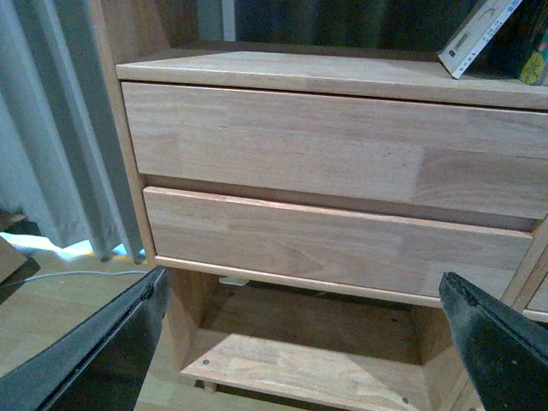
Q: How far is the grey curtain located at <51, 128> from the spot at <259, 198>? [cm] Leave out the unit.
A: 75.1
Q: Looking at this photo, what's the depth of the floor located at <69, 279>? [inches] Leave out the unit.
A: 44.1
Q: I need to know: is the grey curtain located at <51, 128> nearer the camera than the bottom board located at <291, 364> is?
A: No.
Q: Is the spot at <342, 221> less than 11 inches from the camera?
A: No.
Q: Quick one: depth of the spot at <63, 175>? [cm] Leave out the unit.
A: 110.9
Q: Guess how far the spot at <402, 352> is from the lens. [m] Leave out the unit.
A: 0.800
